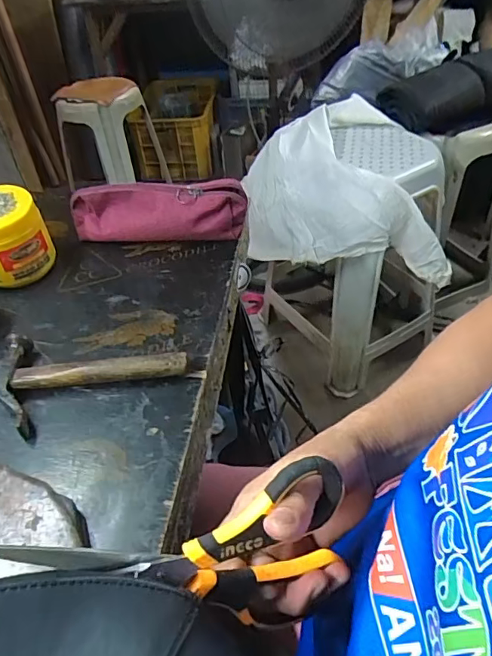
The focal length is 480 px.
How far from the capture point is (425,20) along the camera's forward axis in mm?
1452

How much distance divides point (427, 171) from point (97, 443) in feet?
2.90

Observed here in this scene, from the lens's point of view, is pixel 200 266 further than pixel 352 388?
No

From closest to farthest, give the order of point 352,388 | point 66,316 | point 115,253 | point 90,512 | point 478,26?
point 90,512, point 66,316, point 115,253, point 352,388, point 478,26

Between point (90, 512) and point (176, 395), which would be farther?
point (176, 395)

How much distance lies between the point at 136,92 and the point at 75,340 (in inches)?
52.03

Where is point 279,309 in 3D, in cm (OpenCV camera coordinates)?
(10.2, -5.9, 148.0)

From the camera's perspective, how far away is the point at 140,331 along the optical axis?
0.52 m

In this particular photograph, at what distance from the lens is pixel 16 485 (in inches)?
14.81

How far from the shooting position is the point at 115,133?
5.505ft

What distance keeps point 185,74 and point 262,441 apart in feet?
6.53

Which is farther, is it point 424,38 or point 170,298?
point 424,38

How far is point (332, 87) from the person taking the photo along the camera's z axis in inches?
56.45

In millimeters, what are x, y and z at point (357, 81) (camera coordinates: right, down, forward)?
(323, -717, 1399)

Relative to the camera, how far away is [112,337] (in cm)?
51.0

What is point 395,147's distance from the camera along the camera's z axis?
3.442ft

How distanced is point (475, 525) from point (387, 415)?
13.1 cm

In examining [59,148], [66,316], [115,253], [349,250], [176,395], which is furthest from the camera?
[59,148]

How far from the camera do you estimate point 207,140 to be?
2.09m

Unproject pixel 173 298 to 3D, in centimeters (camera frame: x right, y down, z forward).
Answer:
(-8.3, -3.4, 55.1)

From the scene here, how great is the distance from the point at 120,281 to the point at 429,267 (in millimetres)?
756

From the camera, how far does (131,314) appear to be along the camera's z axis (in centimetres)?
53.6

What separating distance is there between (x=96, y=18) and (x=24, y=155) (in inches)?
34.27
